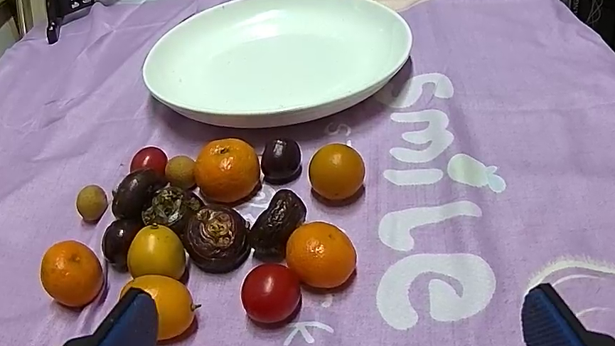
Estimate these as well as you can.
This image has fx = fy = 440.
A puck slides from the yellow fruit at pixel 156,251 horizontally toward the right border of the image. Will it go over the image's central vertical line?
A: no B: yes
B
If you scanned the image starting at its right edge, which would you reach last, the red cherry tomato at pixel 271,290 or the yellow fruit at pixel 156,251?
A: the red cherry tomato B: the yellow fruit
B
